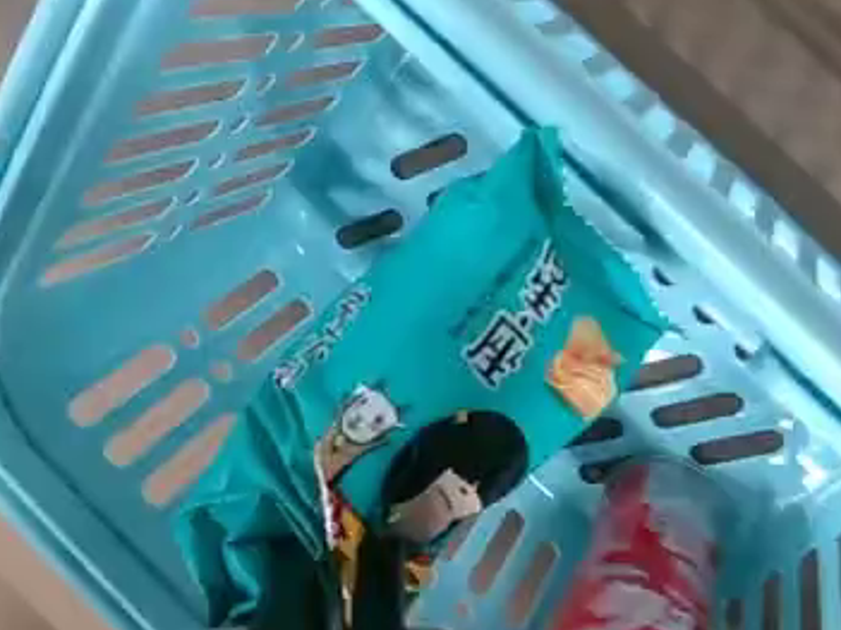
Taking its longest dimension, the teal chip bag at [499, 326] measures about 0.089 m.
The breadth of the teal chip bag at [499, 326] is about 0.042 m.
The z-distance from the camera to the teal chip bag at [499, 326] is 0.152 m.
